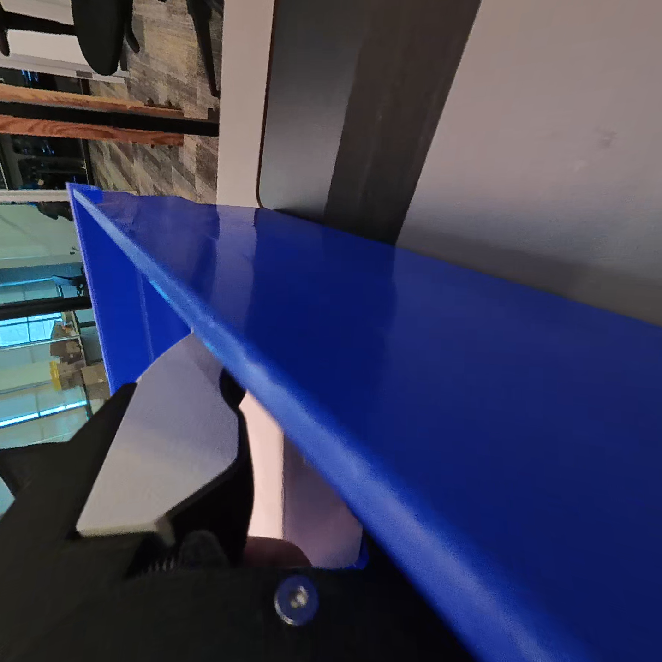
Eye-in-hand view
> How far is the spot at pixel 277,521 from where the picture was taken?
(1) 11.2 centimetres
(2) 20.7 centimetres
2
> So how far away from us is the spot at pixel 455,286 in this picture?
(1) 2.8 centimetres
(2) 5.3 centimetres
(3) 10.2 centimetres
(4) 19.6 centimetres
3
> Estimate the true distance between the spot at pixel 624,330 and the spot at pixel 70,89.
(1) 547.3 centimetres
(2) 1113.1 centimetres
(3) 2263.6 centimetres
1
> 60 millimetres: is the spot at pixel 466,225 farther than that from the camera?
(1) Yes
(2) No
1
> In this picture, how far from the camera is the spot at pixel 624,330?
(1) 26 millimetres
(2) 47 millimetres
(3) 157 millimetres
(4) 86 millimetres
4
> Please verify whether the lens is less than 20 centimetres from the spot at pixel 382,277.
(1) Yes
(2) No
1
